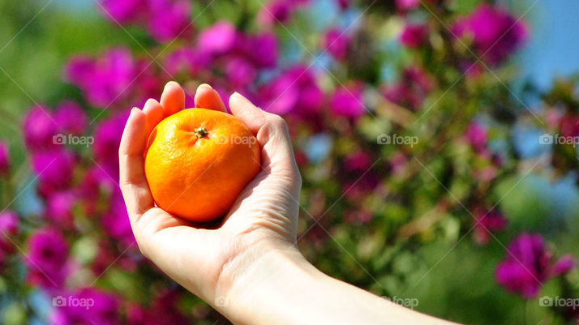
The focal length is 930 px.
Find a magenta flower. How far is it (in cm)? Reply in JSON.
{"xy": [529, 266], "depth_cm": 66.2}
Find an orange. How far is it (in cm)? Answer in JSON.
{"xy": [199, 163], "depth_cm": 50.6}
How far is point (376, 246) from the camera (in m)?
0.685
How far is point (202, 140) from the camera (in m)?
0.512
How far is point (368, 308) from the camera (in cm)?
41.5
